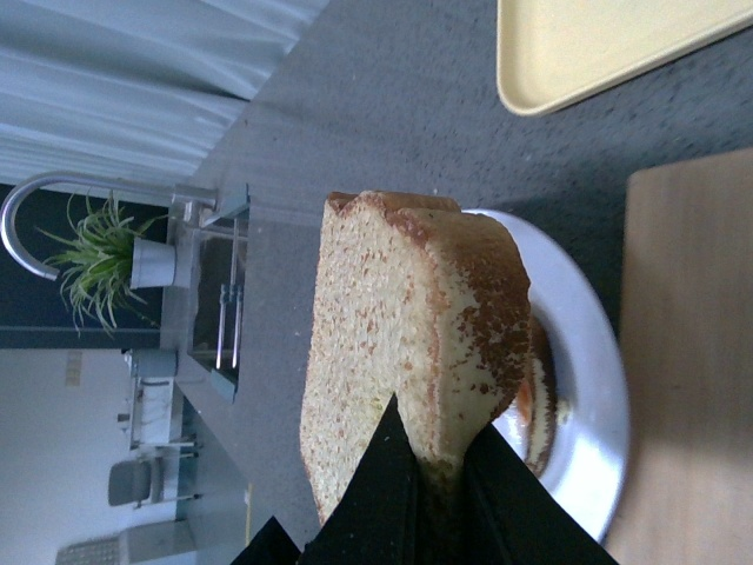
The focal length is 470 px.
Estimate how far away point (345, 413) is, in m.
0.135
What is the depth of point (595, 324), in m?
0.186
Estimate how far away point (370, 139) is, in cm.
43.8
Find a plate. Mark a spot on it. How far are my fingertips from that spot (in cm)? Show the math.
Where the fingertips would meet: pixel (413, 393), depth ≈ 10.0 cm
Plate: pixel (588, 377), depth ≈ 19.2 cm
Ahead = object depth - fingertip depth = 19.2 - 10.0 = 9.2 cm
Right of the fingertips ≈ 7.9 cm
Down from the fingertips ≈ 1.4 cm
Total distance = sqrt(ahead^2 + right^2 + down^2) = sqrt(9.2^2 + 7.9^2 + 1.4^2) = 12.2 cm
